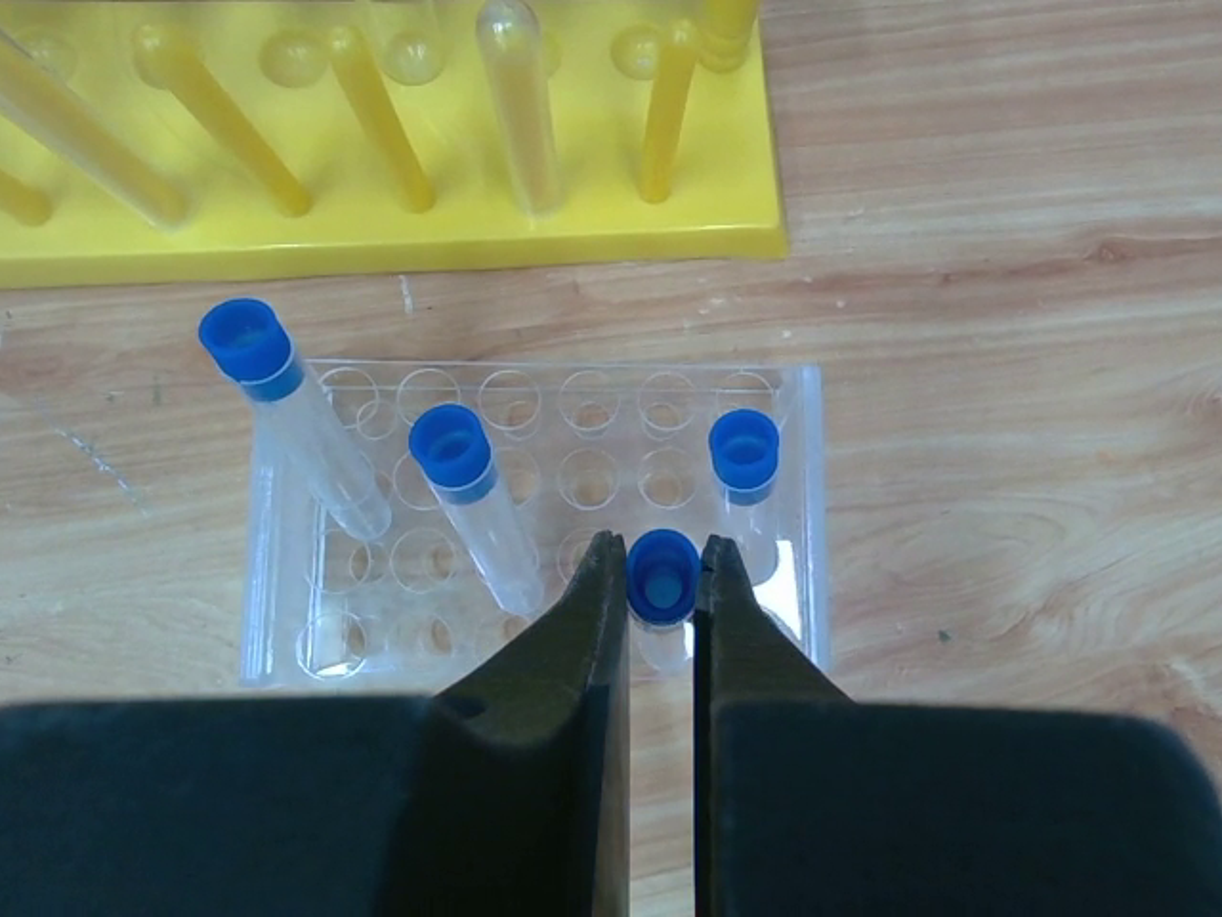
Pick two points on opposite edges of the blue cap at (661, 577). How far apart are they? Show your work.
Real size ≈ 1.1 cm
Endpoints: (627, 577), (697, 577)
Apparent size = 697 - 627 = 70 px
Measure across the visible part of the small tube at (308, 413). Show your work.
Real size ≈ 1.3 cm
Endpoints: (274, 438), (329, 400)
Apparent size = √((329 - 274)² + (438 - 400)²) = 67 px
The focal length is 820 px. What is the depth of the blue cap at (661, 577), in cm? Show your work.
Depth = focal length × real size / apparent size = 820 × 1.1 / 70 = 12.9 cm
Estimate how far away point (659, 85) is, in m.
0.179
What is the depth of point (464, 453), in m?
0.143
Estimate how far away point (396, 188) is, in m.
0.220
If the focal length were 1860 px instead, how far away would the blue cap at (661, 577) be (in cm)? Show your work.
Depth = focal length × real size / apparent size = 1860 × 1.1 / 70 = 29.2 cm
